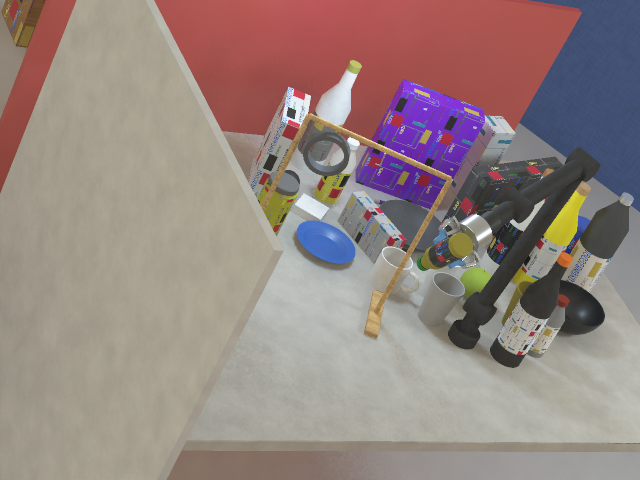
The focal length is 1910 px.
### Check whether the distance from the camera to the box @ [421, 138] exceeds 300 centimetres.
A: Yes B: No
A

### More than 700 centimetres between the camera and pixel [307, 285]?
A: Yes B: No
B

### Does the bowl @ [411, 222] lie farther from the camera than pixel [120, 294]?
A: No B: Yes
B

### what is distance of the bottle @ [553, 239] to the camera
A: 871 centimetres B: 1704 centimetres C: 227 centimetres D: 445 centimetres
D

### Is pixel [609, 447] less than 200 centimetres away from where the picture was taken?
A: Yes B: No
B

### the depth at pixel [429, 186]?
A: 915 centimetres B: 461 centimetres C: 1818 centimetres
B

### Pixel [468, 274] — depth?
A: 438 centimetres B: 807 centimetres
A

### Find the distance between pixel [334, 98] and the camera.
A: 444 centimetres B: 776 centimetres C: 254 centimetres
A

